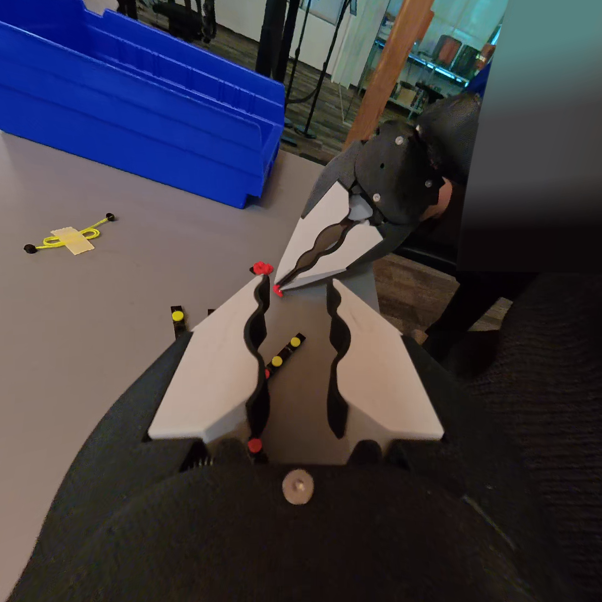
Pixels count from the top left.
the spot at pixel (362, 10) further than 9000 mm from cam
No.

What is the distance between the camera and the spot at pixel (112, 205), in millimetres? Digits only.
273

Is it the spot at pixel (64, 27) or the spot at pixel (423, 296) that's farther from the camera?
spot at pixel (423, 296)

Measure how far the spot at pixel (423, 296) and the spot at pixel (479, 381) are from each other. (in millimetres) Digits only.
1524

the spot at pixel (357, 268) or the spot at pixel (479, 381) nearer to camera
spot at pixel (479, 381)

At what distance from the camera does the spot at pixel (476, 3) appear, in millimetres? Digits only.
4080

